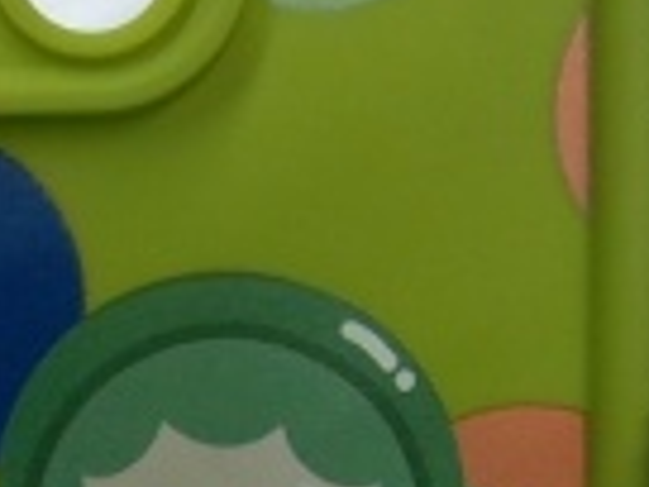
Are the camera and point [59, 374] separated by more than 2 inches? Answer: yes
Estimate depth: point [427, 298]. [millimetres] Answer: 84 millimetres
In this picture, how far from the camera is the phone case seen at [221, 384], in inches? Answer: 3.1 inches
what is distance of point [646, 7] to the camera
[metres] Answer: 0.087 metres
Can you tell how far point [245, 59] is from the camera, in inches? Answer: 3.2 inches
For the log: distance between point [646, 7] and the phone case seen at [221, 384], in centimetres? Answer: 4.3 centimetres
